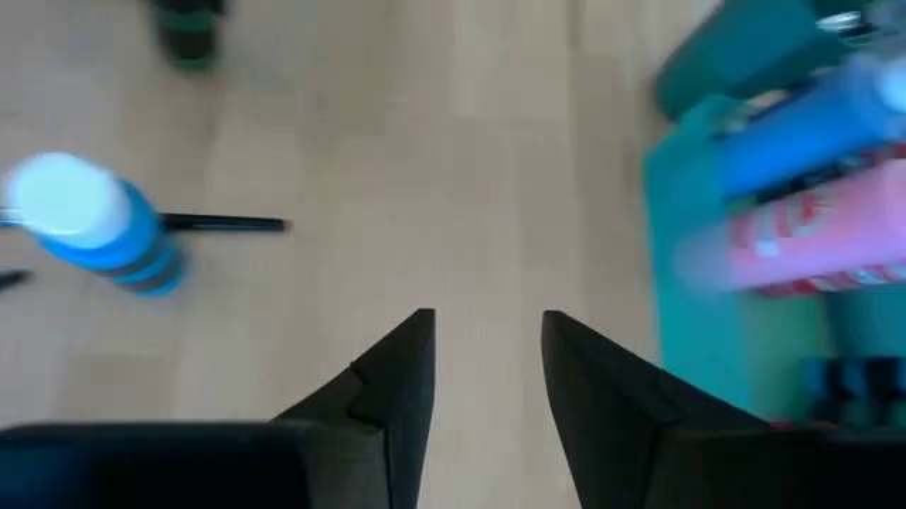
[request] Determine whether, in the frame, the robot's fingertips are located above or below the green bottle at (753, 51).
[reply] below
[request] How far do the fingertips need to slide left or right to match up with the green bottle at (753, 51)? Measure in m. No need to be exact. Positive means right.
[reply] 0.19
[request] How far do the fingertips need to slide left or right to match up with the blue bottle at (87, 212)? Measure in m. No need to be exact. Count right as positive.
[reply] -0.12
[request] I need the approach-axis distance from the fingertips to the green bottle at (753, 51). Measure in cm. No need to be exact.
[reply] 23
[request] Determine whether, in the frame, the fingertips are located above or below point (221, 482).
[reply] above
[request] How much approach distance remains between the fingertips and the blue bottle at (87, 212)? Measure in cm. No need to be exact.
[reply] 4
